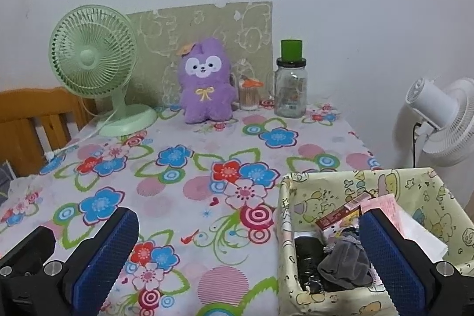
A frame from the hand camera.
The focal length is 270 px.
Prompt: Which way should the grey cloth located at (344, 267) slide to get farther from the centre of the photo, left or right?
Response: right

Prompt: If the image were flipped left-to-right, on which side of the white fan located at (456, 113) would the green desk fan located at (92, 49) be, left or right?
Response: right

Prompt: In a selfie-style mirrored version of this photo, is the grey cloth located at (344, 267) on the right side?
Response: no

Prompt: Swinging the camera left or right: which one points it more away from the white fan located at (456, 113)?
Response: left

